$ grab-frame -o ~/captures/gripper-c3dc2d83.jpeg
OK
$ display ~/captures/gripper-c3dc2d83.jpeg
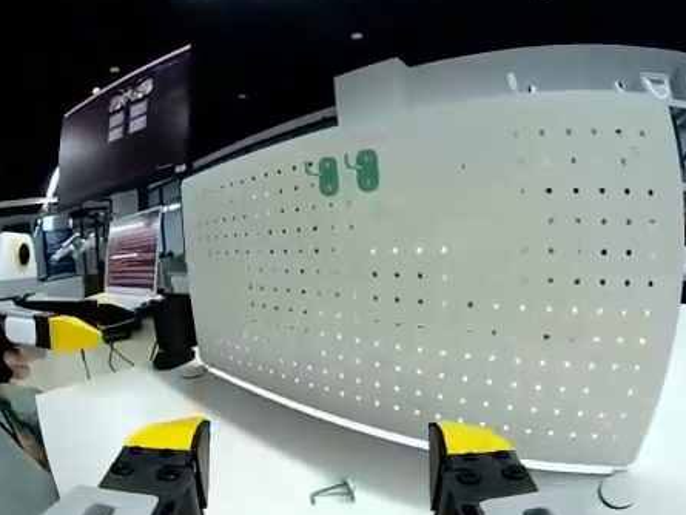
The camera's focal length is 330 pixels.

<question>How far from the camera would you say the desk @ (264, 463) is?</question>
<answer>31.1 centimeters</answer>
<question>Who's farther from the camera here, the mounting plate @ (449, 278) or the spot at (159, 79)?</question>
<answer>The spot at (159, 79)</answer>
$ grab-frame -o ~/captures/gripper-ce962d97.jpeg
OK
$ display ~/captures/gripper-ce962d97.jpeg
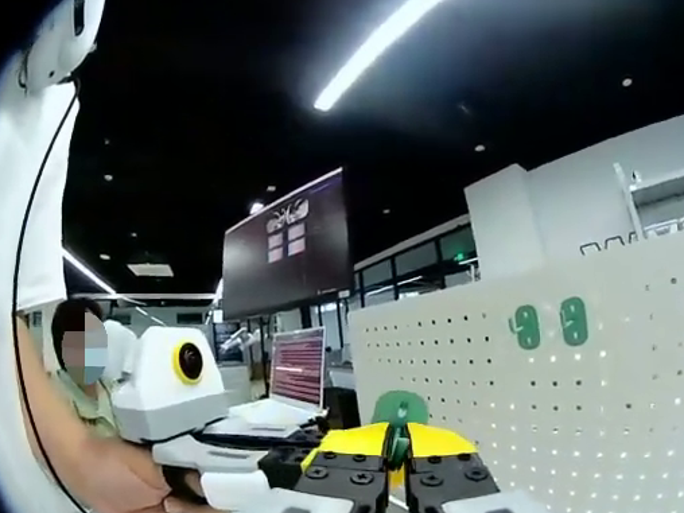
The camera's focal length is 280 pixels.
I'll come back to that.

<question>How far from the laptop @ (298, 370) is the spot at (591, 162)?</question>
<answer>296.4 centimeters</answer>
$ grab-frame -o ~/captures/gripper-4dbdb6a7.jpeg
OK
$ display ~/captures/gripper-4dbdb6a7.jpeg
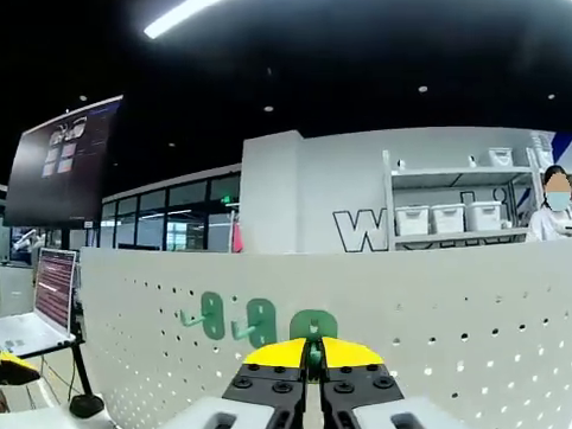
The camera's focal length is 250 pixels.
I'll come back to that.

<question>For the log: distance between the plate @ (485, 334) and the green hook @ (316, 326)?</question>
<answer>12.7 centimeters</answer>
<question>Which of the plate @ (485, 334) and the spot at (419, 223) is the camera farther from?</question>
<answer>The spot at (419, 223)</answer>
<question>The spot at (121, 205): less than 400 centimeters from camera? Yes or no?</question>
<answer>No</answer>
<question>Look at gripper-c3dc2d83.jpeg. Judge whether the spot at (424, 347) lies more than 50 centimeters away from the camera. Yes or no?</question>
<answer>No</answer>
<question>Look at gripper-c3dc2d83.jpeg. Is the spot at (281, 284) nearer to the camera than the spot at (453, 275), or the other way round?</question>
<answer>The spot at (453, 275)</answer>
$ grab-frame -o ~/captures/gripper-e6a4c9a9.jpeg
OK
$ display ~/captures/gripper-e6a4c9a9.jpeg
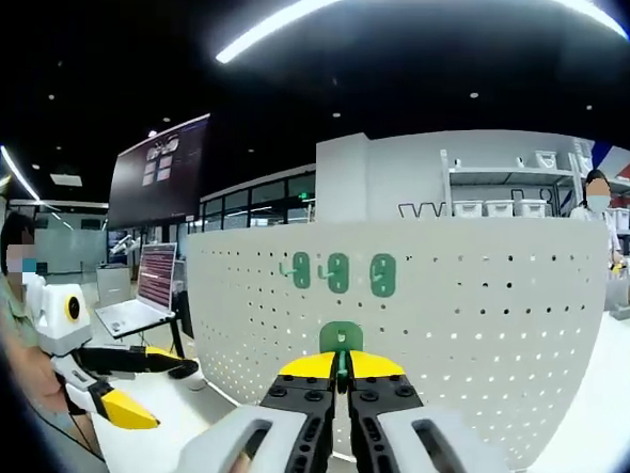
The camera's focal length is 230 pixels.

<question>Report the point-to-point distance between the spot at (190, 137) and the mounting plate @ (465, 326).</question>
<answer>81.6 centimeters</answer>
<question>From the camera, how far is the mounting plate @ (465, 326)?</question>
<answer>16.9 centimeters</answer>
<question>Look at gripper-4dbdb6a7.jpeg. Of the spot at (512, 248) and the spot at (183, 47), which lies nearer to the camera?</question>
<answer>The spot at (512, 248)</answer>
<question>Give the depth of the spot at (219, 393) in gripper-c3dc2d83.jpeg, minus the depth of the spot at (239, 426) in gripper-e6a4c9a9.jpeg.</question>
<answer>43.5 centimeters</answer>
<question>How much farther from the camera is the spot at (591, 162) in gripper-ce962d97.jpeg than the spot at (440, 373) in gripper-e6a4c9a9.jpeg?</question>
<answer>165.3 centimeters</answer>
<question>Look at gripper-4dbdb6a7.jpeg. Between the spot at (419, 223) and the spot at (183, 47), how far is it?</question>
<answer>252.7 centimeters</answer>
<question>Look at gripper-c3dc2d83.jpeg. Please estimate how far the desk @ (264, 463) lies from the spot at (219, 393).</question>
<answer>20.5 centimeters</answer>
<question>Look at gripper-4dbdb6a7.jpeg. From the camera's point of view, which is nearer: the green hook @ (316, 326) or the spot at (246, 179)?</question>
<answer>The green hook @ (316, 326)</answer>
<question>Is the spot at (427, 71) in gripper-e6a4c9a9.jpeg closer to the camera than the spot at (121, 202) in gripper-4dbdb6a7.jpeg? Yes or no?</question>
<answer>Yes</answer>
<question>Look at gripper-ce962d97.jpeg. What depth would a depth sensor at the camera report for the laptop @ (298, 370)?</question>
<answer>83.4 centimeters</answer>
